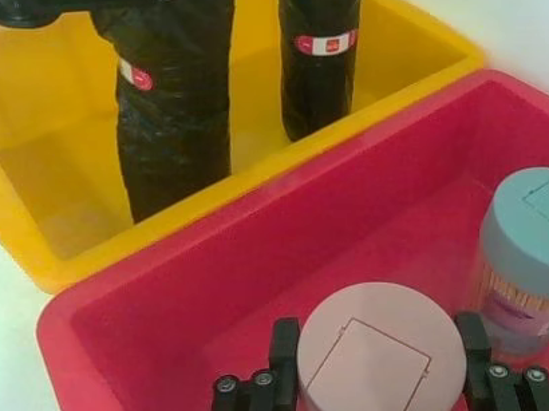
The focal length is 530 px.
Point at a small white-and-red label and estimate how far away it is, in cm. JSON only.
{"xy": [320, 47], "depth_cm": 26.4}
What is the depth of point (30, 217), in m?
0.193
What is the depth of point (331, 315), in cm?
15.6
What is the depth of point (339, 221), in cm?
24.9
